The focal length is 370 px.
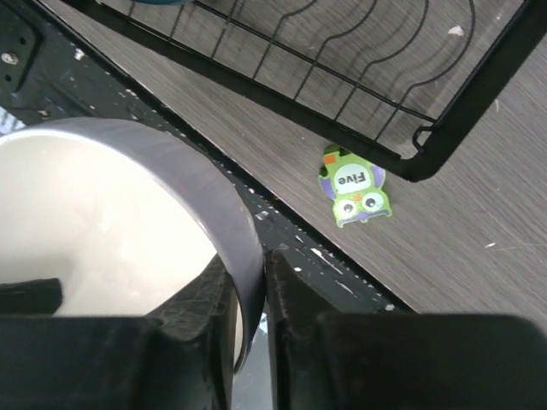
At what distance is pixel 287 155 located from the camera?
0.331 meters

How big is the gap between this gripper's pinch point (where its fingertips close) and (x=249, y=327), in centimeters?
4.0

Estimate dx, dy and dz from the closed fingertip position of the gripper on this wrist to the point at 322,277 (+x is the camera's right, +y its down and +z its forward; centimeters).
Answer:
(5.9, 5.3, 22.8)

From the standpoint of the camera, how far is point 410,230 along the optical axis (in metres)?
0.343

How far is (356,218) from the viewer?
12.85 inches

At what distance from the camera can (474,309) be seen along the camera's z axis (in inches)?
14.48

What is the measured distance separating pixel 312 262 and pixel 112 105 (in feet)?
0.797

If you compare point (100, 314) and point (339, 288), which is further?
point (339, 288)

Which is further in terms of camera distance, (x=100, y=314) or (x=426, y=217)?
(x=426, y=217)

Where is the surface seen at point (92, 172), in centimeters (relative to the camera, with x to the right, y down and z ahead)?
(-7.5, -1.4, 14.9)

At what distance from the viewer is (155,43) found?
30.3 cm

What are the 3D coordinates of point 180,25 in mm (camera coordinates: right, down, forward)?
(-76, -147, 299)

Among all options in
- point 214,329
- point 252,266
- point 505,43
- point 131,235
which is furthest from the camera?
point 505,43

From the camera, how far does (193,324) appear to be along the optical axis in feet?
0.236

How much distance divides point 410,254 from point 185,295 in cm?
30.4

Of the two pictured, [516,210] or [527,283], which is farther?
[527,283]

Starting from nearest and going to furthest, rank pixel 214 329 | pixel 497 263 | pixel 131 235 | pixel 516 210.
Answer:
pixel 214 329 → pixel 131 235 → pixel 516 210 → pixel 497 263

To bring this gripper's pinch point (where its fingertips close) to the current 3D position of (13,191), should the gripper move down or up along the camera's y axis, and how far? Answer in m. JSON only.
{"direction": "up", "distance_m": 0.025}

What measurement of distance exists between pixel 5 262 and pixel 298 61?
237 millimetres

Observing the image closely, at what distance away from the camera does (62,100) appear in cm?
34.0

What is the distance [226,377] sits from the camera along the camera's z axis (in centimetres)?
7.7

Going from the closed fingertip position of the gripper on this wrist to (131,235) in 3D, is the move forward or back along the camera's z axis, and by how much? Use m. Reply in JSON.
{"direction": "forward", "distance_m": 0.019}

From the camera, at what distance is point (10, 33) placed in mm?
315

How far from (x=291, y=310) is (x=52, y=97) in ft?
1.172

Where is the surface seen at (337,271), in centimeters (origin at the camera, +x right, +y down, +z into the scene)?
(6.3, 6.6, 37.2)

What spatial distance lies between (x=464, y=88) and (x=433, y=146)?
0.046 m

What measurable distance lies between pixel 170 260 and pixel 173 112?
207 millimetres
